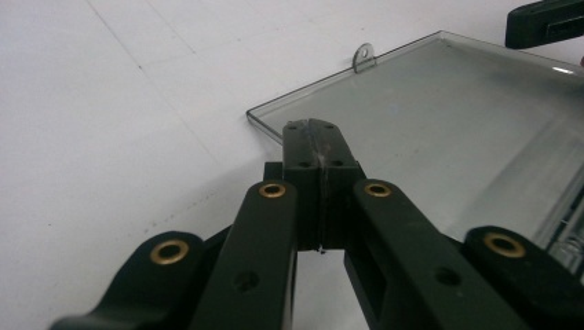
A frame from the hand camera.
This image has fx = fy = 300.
Comparing the spot at pixel (398, 44) and the spot at pixel (273, 41), the smaller distance from the camera belongs to the spot at pixel (273, 41).
Between the spot at pixel (273, 41) and the lid seen at (448, 103), the distance is 12 cm.
The lid seen at (448, 103) appears at a camera distance of 19 cm.
A straight line from the spot at pixel (398, 44) to the spot at pixel (219, 24) would be 13 cm long.
In this image, the depth of the spot at pixel (223, 169) is roughly 13 cm.
The actual distance between the spot at pixel (223, 169) and the spot at pixel (14, 228) is close to 7 cm.
Taking the spot at pixel (347, 216) as the reference, the spot at pixel (201, 168) is farther away by 4 cm.
